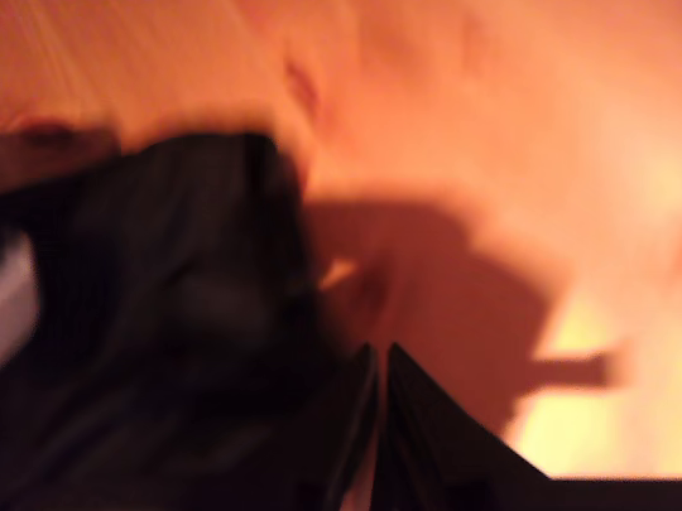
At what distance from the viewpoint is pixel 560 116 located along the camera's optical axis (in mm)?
282

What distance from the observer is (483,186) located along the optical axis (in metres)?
0.278

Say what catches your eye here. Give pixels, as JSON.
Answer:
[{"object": "shorts", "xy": [150, 353]}]

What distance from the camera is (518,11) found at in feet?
0.978

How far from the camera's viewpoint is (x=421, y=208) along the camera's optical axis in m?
0.279

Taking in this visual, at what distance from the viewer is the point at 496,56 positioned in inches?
11.55

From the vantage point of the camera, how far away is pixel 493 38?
0.296m

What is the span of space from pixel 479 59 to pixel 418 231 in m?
0.099

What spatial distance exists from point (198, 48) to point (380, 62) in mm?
100

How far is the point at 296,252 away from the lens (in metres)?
0.280

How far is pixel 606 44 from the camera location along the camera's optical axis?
28.8 cm

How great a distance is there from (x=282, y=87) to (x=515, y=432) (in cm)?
20.6

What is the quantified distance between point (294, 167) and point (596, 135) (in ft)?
0.496

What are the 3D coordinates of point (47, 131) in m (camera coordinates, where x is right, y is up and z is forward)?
(-0.152, 0.064, 0.306)

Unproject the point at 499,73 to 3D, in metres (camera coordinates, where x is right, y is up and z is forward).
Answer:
(0.082, 0.094, 0.291)
